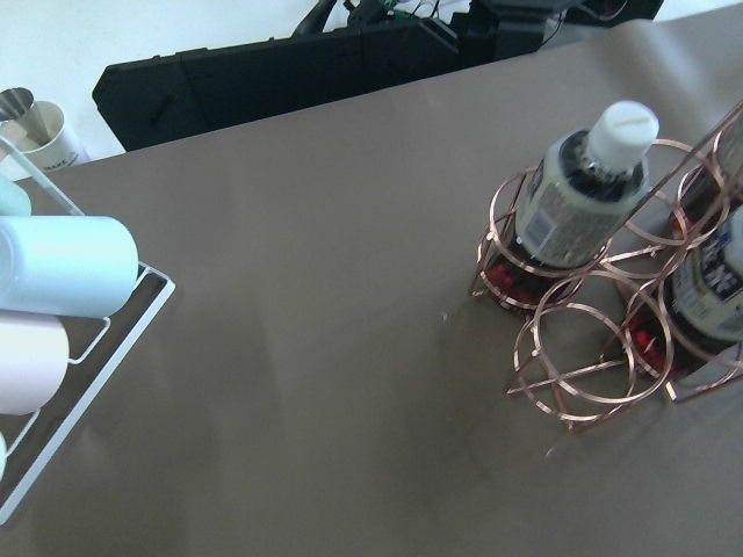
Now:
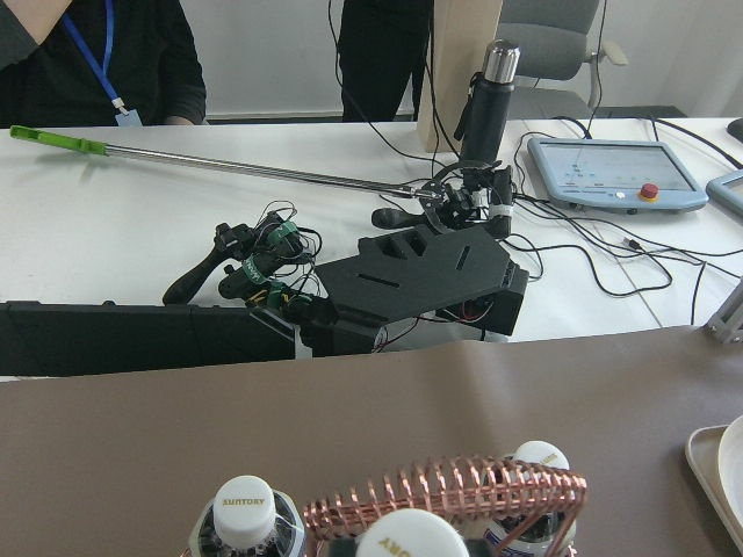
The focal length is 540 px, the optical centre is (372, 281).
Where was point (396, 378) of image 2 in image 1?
[573, 69]
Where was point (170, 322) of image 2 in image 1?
[339, 47]
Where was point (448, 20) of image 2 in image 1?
out of view
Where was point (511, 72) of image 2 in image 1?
out of view
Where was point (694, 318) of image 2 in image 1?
out of view
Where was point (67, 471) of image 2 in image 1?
[300, 197]
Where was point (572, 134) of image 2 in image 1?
out of view
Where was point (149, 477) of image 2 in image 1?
[375, 190]
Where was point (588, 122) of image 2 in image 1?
out of view
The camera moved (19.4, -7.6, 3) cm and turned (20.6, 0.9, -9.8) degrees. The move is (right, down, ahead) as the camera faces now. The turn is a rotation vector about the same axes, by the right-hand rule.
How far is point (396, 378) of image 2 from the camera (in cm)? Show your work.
Match in image 1: (573, 69)
Lens distortion: small
Without the rotation = (573, 69) rotated by (-20.6, -0.9, 9.8) degrees = (567, 306)
Shift in x = 567 − 396 = 171 px
Pixels from centre = 567 − 372 = 195 px
Depth = (focal length × move right − pixels from centre × move ahead) ÷ shift = (540 × 19.4 − 195 × 3) ÷ 171 = (10476 − 585) ÷ 171 = 9891 ÷ 171 = 57.8 cm
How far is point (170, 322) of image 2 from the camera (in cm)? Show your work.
Match in image 1: (339, 47)
Lens distortion: small
Without the rotation = (339, 47) rotated by (-20.6, -0.9, 9.8) degrees = (355, 251)
Shift in x = 355 − 170 = 185 px
Pixels from centre = 355 − 372 = -17 px
Depth = (focal length × move right − pixels from centre × move ahead) ÷ shift = (540 × 19.4 − (-17) × 3) ÷ 185 = (10476 − (-51)) ÷ 185 = 10527 ÷ 185 = 56.9 cm
